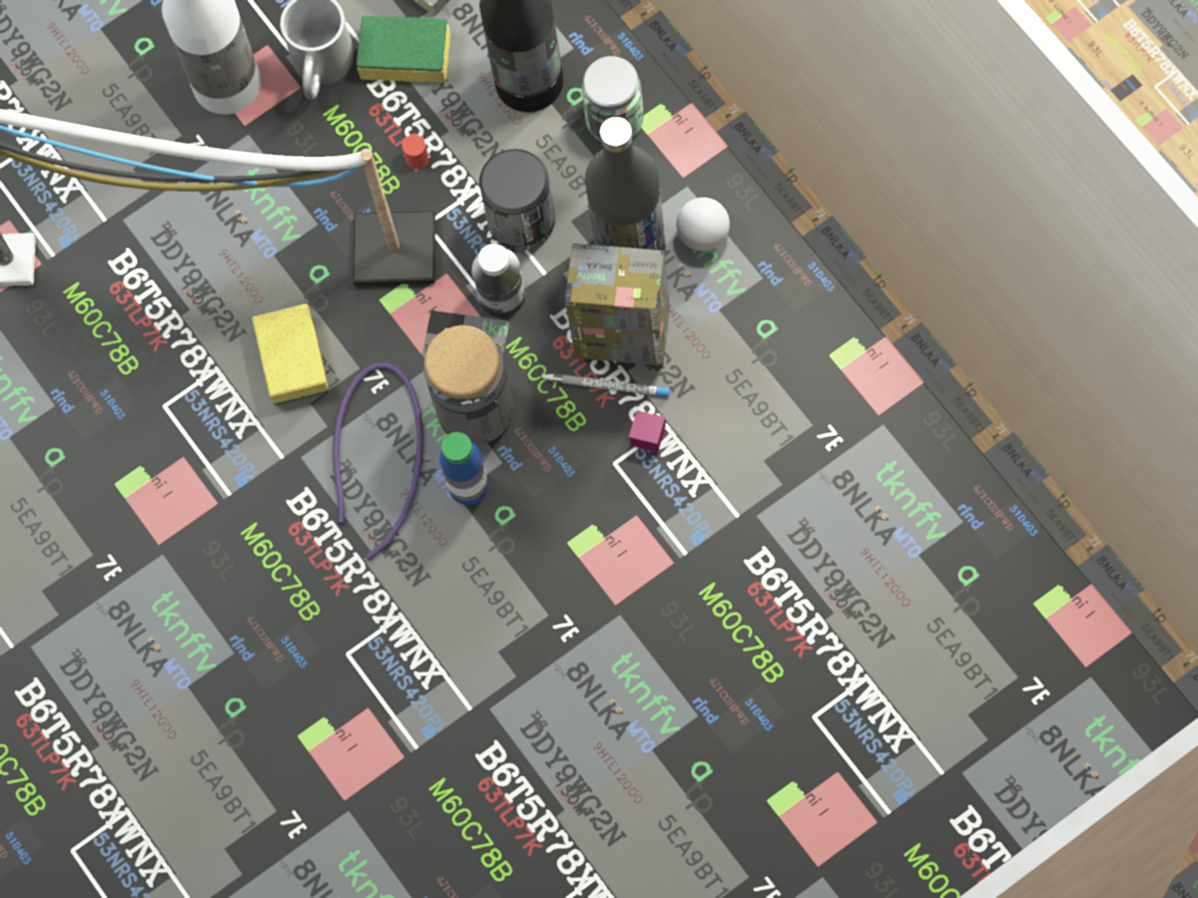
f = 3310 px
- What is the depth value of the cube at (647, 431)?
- 3.46 m
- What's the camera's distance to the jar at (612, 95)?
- 3.51 m
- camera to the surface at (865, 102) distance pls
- 4.03 m
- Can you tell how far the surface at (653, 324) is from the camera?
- 3.40 m
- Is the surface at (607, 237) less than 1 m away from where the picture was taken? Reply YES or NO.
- NO
